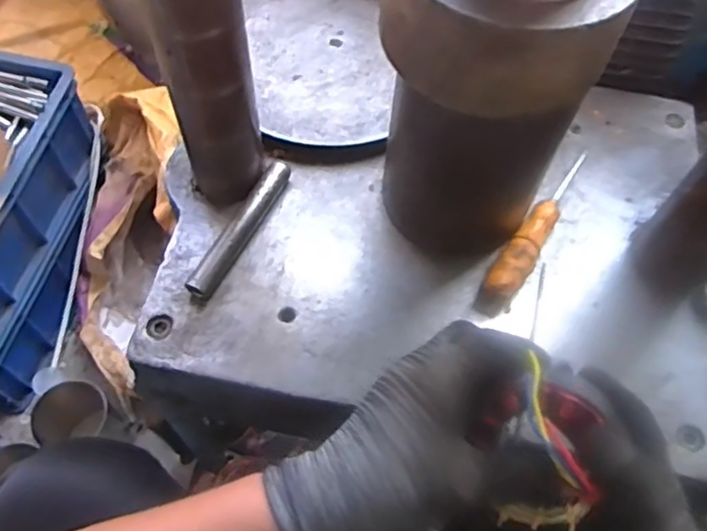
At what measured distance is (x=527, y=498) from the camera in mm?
355

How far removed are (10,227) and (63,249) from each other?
0.282ft

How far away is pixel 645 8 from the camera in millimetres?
686

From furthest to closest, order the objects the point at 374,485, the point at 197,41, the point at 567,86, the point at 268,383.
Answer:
the point at 268,383, the point at 197,41, the point at 567,86, the point at 374,485

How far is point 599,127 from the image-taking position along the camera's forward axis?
2.035 feet

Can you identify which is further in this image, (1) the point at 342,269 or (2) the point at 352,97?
(2) the point at 352,97

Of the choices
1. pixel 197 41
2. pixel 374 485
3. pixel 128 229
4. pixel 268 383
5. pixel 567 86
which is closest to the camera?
pixel 374 485

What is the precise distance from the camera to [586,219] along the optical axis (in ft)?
1.889

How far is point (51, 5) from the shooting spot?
1.039m

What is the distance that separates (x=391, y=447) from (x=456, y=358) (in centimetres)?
6.3

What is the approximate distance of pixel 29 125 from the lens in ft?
2.687

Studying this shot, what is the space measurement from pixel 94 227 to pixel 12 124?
174 millimetres

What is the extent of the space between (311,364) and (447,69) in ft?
0.833

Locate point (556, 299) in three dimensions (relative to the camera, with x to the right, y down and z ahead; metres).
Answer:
(0.173, 0.029, 0.540)

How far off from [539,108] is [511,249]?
163mm

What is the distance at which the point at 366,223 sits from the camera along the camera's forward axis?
565 millimetres

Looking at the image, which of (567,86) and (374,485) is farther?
(567,86)

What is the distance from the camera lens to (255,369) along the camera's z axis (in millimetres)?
499

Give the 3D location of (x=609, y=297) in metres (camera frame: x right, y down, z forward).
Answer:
(0.222, 0.028, 0.549)

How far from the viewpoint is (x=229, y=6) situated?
40.7cm

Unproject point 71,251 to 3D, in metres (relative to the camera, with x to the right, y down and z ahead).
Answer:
(-0.407, -0.020, 0.914)

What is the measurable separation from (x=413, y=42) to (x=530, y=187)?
19.3cm

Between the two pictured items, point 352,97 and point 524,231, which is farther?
point 352,97
